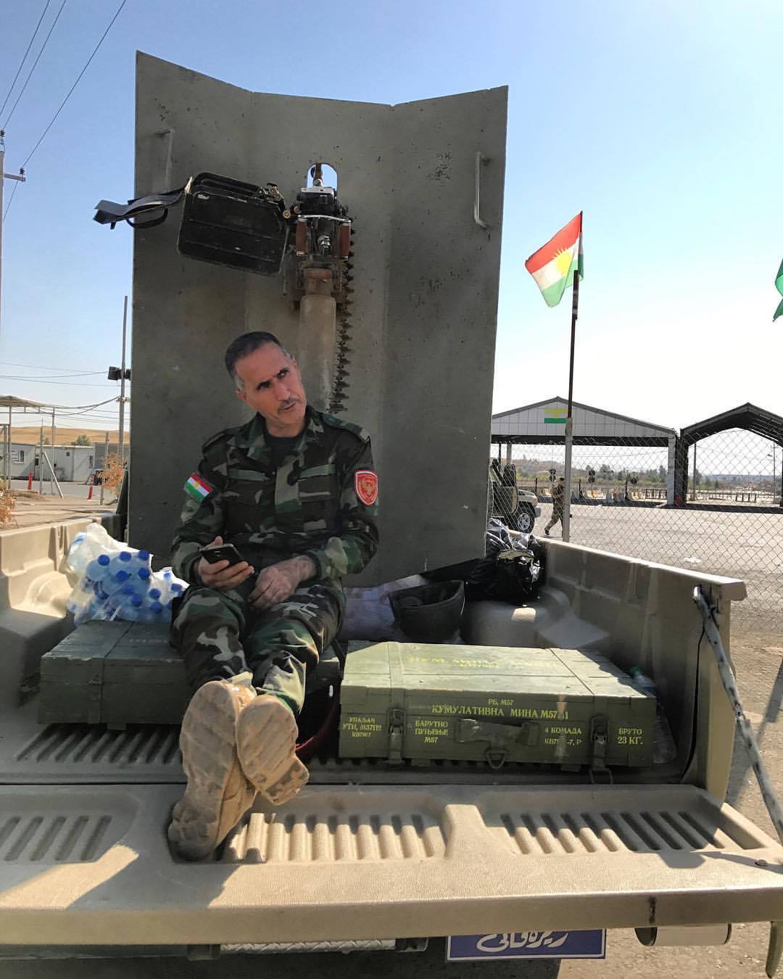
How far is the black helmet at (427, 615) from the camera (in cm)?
314.5
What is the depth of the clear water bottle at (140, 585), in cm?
288.9
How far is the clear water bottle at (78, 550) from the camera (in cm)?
291.8
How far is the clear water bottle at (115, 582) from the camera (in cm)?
283.0
